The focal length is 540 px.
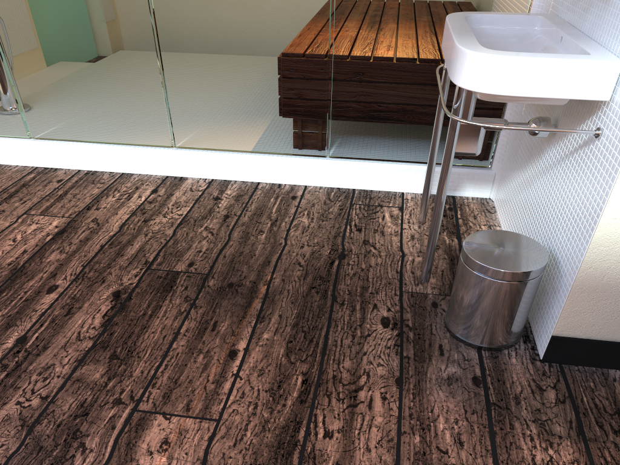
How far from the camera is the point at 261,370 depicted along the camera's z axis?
143 centimetres

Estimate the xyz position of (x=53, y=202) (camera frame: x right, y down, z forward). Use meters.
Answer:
(-1.06, -0.21, 2.22)

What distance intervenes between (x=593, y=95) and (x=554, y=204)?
0.38 meters

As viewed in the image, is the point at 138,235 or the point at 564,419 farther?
the point at 138,235

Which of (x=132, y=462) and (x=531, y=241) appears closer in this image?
(x=132, y=462)

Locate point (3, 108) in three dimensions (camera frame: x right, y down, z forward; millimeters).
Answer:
(-1371, -649, 2398)

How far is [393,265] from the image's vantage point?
72.7 inches

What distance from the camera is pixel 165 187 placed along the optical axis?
92.6 inches

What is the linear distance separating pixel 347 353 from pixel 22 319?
0.97 metres

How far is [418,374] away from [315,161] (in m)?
1.17

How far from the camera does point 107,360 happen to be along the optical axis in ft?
4.76

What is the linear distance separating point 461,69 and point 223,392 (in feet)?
3.20

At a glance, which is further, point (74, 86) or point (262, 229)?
point (74, 86)

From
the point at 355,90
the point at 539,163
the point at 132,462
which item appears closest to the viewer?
the point at 132,462

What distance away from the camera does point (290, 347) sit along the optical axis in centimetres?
150

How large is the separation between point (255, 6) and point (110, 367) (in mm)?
1394

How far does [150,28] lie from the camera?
2.10 metres

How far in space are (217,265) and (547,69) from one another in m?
1.16

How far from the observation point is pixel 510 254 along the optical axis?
54.4 inches

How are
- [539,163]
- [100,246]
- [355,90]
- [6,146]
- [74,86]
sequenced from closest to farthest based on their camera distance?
[539,163], [100,246], [355,90], [74,86], [6,146]

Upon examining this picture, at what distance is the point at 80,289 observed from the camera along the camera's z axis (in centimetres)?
172

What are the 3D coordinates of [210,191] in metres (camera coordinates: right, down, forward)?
(-0.43, -0.27, 2.33)

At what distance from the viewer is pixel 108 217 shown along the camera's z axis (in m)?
2.11
